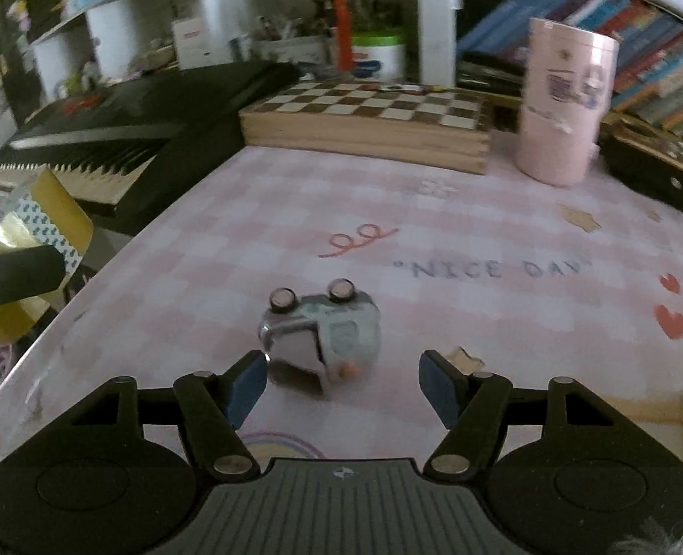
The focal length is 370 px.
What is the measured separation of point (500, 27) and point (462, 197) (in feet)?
1.070

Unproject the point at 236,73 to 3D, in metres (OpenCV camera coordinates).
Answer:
(-0.170, -0.328, 0.514)

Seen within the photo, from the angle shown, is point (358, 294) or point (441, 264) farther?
point (441, 264)

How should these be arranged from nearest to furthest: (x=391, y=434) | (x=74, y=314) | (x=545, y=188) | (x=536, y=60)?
(x=391, y=434) → (x=74, y=314) → (x=536, y=60) → (x=545, y=188)

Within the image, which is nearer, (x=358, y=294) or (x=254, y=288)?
(x=358, y=294)

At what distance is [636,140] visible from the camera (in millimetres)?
299

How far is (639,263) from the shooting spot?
0.789 ft

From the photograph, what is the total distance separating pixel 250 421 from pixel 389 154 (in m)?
0.294

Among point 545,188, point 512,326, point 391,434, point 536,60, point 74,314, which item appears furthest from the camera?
point 545,188

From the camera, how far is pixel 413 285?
0.804ft

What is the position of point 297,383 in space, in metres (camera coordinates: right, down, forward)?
(-0.024, 0.059, 0.199)

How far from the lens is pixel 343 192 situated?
1.101 feet

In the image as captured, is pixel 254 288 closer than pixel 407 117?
Yes

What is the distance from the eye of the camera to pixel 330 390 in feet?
0.633

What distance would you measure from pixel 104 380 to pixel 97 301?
0.085 metres

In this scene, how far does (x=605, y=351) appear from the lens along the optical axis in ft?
0.620

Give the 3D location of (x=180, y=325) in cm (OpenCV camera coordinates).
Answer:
(-10.9, 3.3, 23.4)

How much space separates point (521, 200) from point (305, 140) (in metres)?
0.241

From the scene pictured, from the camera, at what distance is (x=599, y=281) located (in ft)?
0.758

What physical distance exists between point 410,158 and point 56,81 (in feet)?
4.118

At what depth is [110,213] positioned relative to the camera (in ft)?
1.192

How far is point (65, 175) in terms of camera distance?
1.471 feet

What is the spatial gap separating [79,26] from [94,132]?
76.2cm
